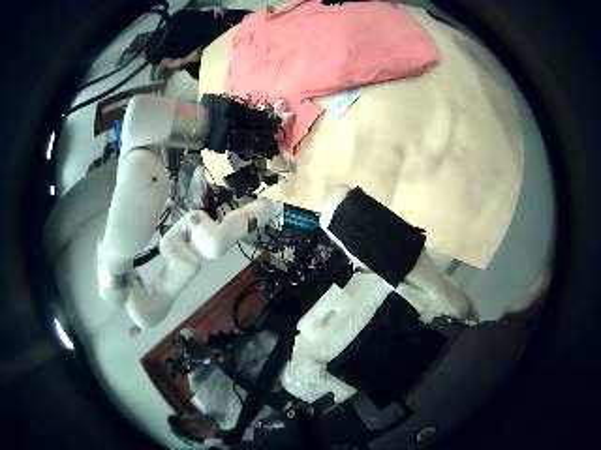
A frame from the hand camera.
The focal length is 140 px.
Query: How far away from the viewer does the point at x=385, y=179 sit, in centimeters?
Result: approx. 28.4 cm
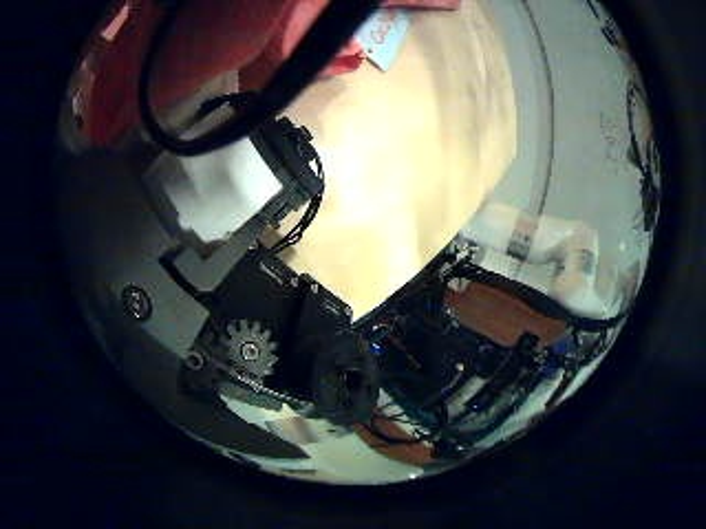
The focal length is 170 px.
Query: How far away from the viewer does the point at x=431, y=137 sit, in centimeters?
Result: approx. 15.5 cm
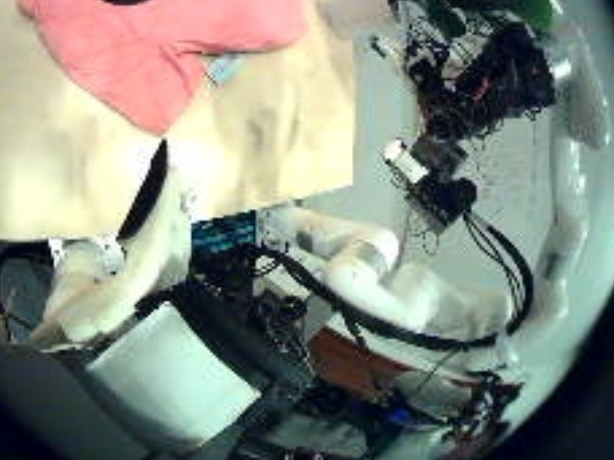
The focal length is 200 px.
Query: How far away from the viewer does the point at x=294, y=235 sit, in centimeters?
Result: approx. 48.8 cm
